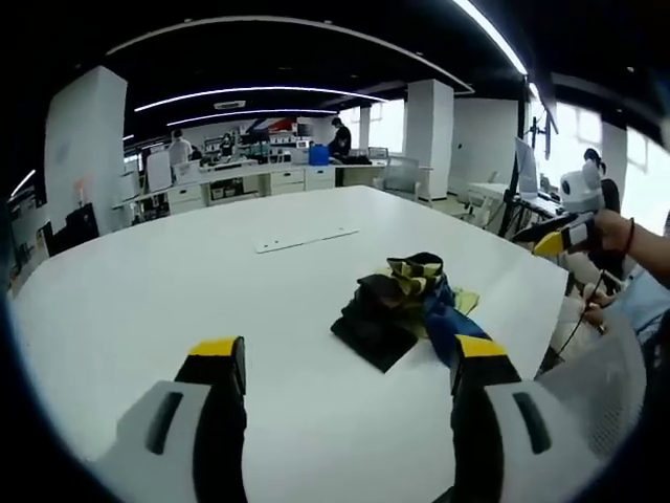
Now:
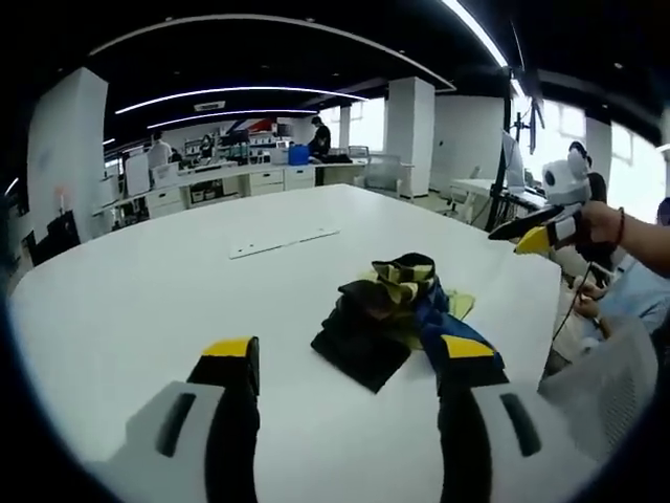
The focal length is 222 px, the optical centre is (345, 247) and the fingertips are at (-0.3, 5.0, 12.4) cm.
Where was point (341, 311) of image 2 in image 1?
[358, 300]
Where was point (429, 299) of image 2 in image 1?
[435, 293]
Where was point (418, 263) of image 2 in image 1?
[428, 261]
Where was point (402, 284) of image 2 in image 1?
[413, 278]
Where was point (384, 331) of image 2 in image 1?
[394, 320]
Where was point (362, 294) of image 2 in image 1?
[377, 286]
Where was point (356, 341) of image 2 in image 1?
[370, 326]
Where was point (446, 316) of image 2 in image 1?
[450, 310]
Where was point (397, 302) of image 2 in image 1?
[406, 293]
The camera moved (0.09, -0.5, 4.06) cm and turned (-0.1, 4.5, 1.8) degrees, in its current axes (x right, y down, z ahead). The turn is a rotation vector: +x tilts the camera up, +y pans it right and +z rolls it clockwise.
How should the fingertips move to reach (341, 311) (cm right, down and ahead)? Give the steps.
Same point in image 1: (358, 300)
Lens distortion: small
Corrected for the turn = (358, 300) rotated by (0.1, -4.5, -1.8) degrees = (342, 299)
Parallax in y = 299 − 311 = -12 px
Pixels from centre = 299 − 247 = 52 px
Depth = (focal length × move down − pixels from centre × move ahead) / parallax = (222 × (-0.5) − 52 × 4.06) / (-12) = (-111 − 211.12) / (-12) = -322.12 / (-12) = 26.8 cm
Right of the camera ≈ -0.5 cm
Down from the camera ≈ 7.9 cm
From the fingertips = (right, down, depth) − fingertips = (-0.5, 7.9, 26.8) − (-0.3, 5.0, 12.4) = (-0.2, 2.9, 14.4) cm
Would the fingertips close on that exact spot? no
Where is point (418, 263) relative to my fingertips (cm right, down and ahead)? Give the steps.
Same point in image 1: (428, 261)
Lens distortion: small
Corrected for the turn = (428, 261) rotated by (0.1, -4.5, -1.8) degrees = (409, 258)
Parallax in x = 409 − 418 = -9 px, too small to triangulate
Depth by eye ≈ 31.7 cm
Right of the camera ≈ 10.8 cm
Down from the camera ≈ 2.3 cm
From the fingertips = (right, down, depth) − fingertips = (10.8, 2.3, 31.7) − (-0.3, 5.0, 12.4) = (11.1, -2.7, 19.3) cm
Would the fingertips close on that exact spot? no
